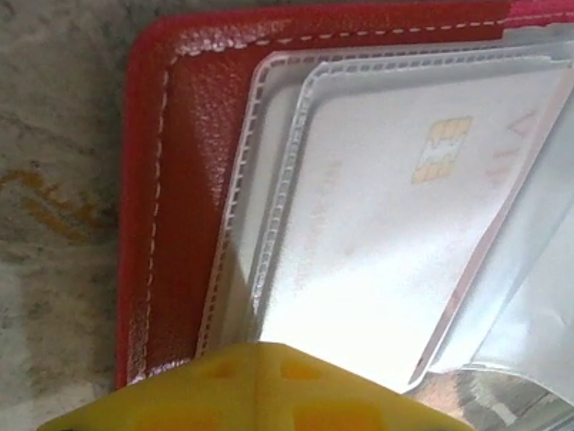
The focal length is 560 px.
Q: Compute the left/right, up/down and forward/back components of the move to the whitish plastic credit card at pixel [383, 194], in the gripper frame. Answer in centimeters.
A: right by 2.1 centimeters; up by 2.8 centimeters; forward by 1.1 centimeters
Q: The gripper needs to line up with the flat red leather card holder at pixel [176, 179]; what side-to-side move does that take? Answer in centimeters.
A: left by 1.0 centimeters
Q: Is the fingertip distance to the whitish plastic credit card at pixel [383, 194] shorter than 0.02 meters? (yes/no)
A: no
